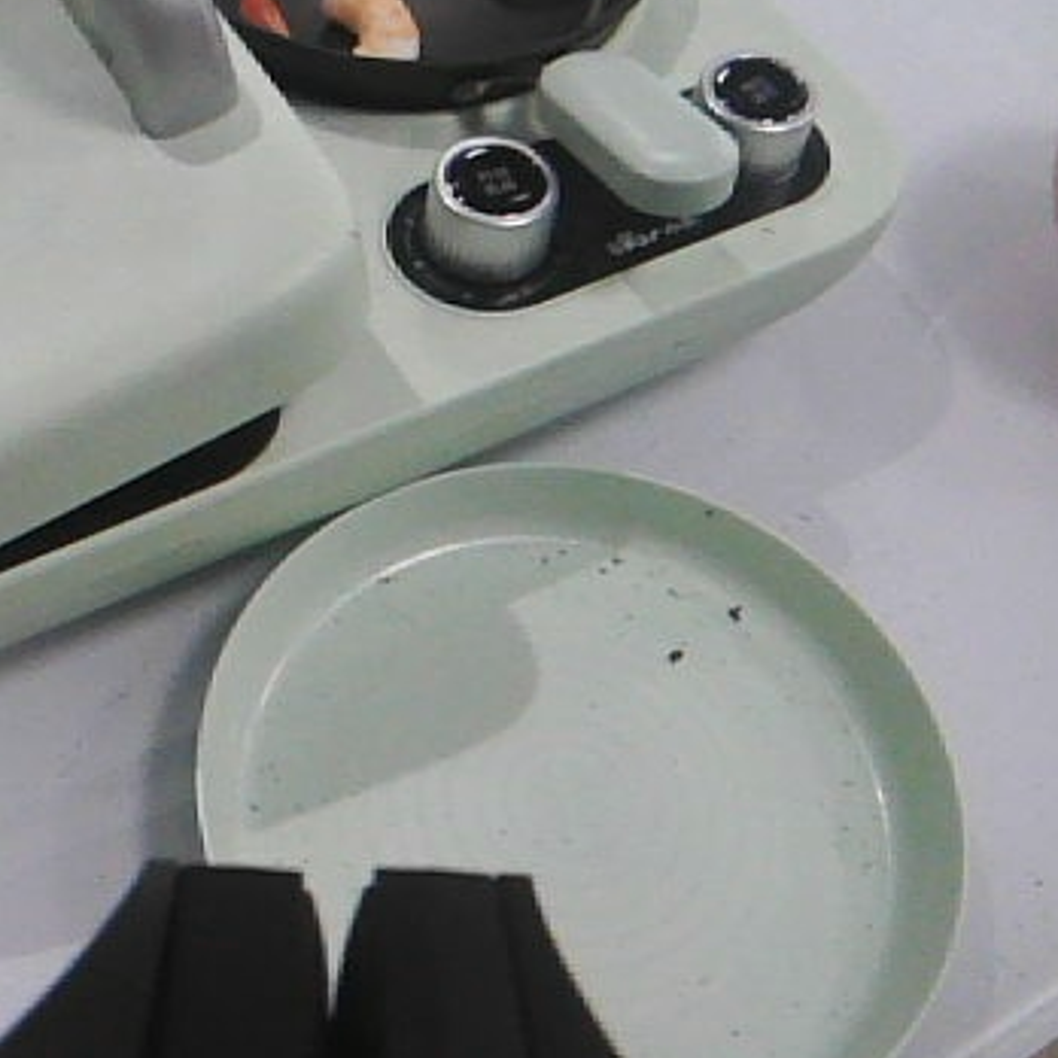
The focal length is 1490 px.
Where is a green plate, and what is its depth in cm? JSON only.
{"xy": [570, 676], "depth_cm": 39.4}
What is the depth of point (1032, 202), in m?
0.510
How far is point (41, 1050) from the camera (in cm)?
8.7
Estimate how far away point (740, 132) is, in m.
0.402
